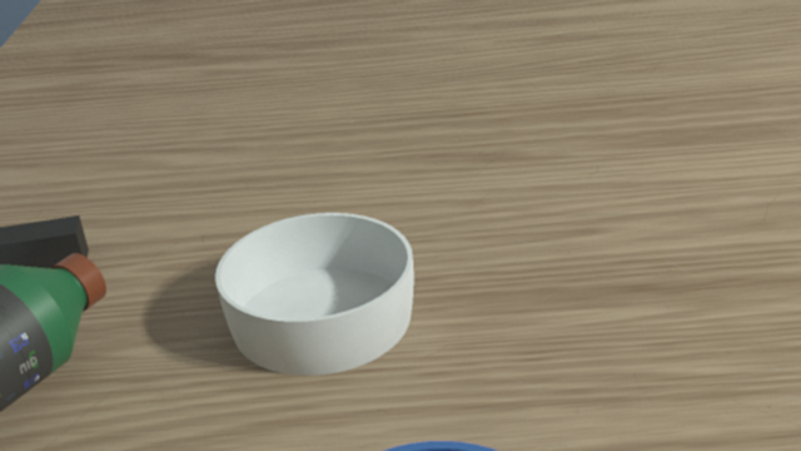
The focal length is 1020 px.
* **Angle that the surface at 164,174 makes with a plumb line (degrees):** 90
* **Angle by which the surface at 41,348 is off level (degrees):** 87
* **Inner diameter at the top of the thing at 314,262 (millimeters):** 102
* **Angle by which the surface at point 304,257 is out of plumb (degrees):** 8
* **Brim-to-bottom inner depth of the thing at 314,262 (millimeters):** 35
